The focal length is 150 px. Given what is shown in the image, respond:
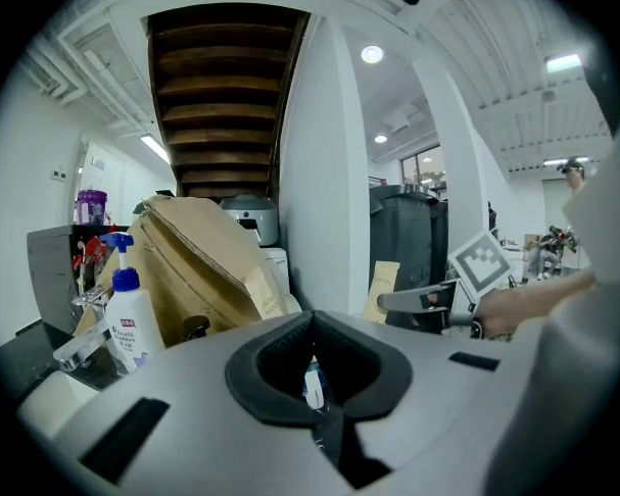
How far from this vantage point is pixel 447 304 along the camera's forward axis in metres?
0.165

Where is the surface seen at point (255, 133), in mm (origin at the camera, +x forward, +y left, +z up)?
(1341, 580, 1211)

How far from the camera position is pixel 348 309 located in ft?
1.926

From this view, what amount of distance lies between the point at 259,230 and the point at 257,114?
3.697 ft

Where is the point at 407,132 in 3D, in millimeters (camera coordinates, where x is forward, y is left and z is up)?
(3927, -3329, 3951)

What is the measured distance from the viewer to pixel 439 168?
3.675 m

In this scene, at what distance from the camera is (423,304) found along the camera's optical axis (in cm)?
17.9

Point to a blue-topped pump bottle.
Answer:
(126, 314)

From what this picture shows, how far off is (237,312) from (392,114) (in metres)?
5.870

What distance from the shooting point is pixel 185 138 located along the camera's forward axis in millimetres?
1109

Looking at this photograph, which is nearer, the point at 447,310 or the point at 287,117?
the point at 447,310

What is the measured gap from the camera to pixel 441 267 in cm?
93.3

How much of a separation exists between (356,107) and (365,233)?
0.562m

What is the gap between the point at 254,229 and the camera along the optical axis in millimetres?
1148

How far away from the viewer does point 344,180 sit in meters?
0.556

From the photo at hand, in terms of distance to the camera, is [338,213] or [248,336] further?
[338,213]

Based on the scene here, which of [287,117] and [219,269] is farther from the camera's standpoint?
[287,117]

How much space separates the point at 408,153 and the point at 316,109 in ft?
18.858
